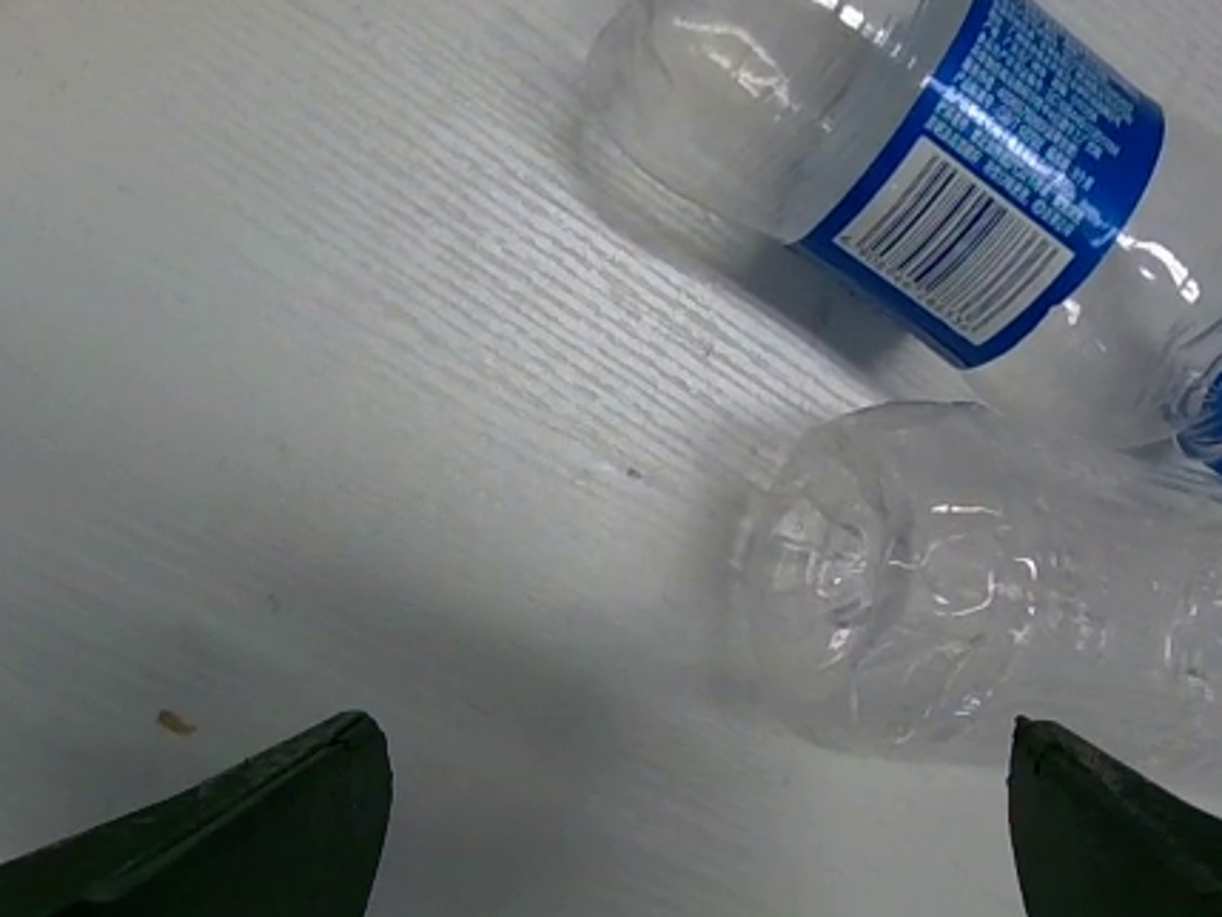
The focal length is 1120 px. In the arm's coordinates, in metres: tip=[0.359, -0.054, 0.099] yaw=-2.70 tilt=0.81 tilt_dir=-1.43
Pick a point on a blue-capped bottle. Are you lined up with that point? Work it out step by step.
Blue-capped bottle: at (847, 86)
Where the gripper would land if lowered vertically: (585, 648)
Offset right in the image ≈ 0.034 m
Offset up in the image ≈ 0.097 m
Image right, in the arm's axes = (cos(yaw), sin(yaw)) = (cos(-2.70), sin(-2.70)) = (-0.904, -0.427)
Image up, in the arm's axes = (-sin(yaw), cos(yaw)) = (0.427, -0.904)
Move = offset right × image right + offset up × image up = 0.034 × (-0.904, -0.427) + 0.097 × (0.427, -0.904) = (0.011, -0.102) m
New position = tip + move = (0.359, -0.054) + (0.011, -0.102) = (0.370, -0.156) m
Length of the move = √(0.011² + (-0.102)²) = 0.103 m
Lined up (within 0.02 m)? 0.103 ≥ 0.02, so no
